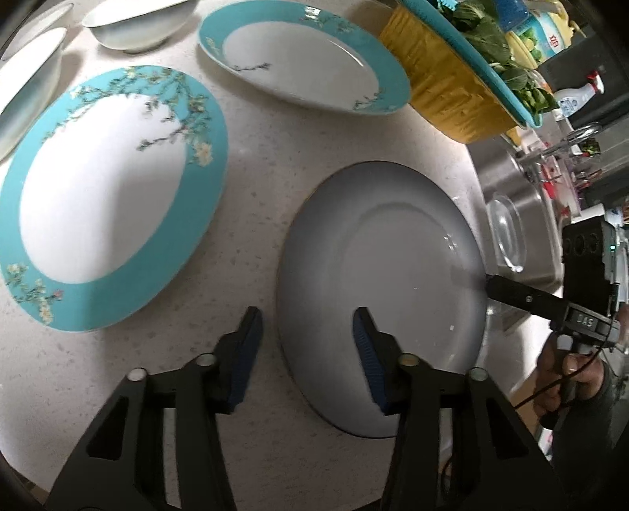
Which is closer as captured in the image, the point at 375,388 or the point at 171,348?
the point at 375,388

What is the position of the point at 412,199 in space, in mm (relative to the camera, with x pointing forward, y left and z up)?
(231, -109, 55)

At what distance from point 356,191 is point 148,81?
0.227 meters

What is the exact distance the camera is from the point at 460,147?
12.77 inches

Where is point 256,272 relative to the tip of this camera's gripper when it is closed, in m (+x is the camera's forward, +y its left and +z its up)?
(0.036, 0.035, 0.021)

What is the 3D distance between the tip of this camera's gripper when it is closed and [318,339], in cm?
4.1

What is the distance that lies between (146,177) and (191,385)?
15.1 cm

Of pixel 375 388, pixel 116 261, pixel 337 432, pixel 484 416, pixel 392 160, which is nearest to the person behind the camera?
pixel 484 416

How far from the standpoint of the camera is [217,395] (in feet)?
0.216

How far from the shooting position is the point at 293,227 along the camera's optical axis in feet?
0.579

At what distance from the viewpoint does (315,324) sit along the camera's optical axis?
163 millimetres

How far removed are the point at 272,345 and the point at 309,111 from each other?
0.216 m

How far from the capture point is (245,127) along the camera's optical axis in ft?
0.608

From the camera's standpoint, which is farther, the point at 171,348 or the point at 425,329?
the point at 425,329

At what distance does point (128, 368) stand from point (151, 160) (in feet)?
0.501

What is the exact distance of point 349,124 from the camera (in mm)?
231

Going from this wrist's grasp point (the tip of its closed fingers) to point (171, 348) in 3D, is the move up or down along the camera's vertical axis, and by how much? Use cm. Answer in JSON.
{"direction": "down", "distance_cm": 2.9}

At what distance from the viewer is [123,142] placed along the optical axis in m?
0.140

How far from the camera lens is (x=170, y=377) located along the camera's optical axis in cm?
7.5

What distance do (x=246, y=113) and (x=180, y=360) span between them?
206 mm

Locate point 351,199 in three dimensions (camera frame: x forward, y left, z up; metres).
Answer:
(0.202, -0.038, 0.045)

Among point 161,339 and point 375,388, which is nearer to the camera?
point 375,388

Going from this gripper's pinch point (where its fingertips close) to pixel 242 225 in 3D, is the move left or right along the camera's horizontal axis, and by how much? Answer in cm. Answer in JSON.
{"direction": "left", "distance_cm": 4.6}

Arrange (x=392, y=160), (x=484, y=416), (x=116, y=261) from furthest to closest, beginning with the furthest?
1. (x=392, y=160)
2. (x=116, y=261)
3. (x=484, y=416)

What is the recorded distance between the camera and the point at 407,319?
0.192m

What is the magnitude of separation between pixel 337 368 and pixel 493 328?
0.923 feet

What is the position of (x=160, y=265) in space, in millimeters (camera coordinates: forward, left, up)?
(131, 91, -9)
